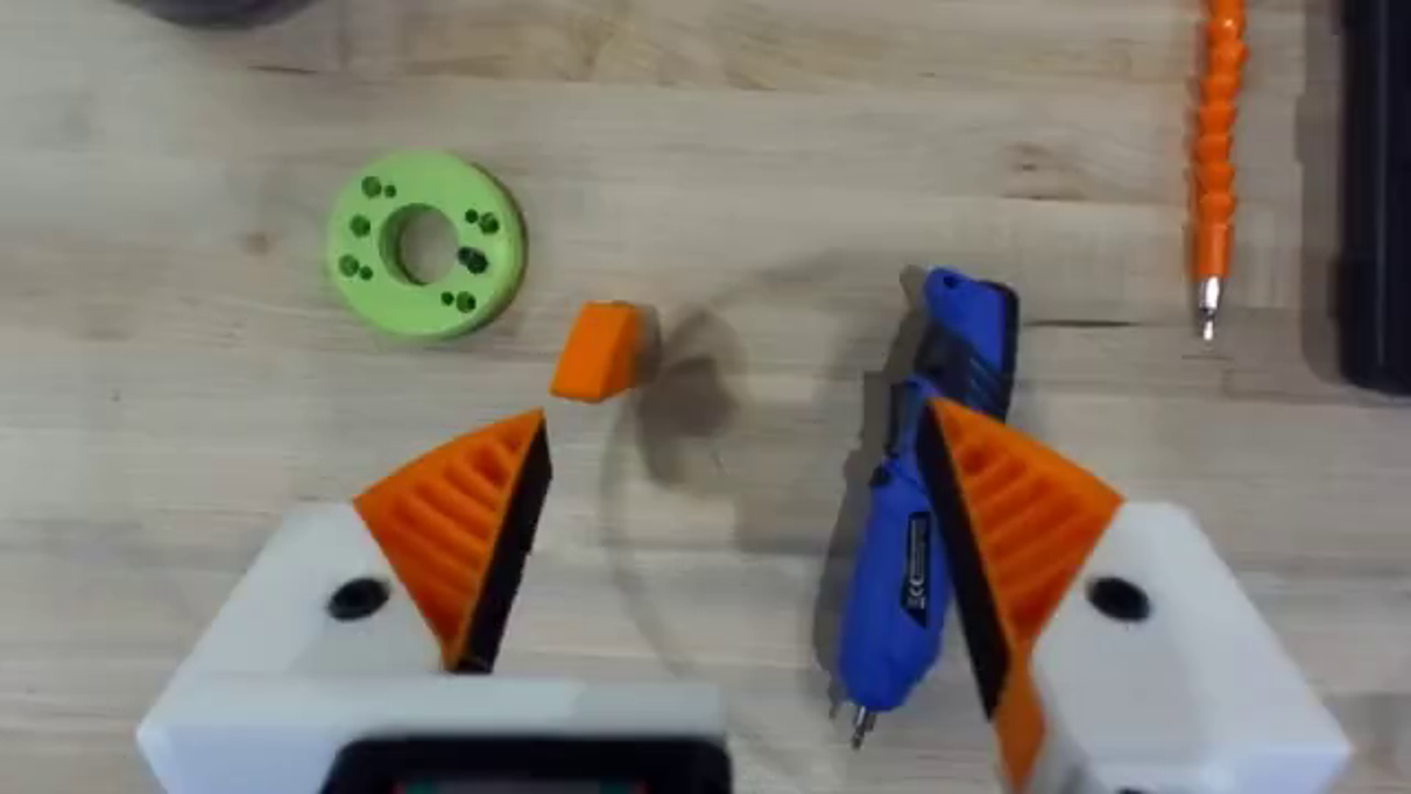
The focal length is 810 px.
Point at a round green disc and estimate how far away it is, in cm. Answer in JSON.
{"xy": [413, 184], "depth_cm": 37.5}
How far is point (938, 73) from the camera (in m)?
0.386
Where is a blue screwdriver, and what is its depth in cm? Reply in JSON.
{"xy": [962, 371], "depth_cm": 35.7}
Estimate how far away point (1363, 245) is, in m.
0.365
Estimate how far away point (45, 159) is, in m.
0.398
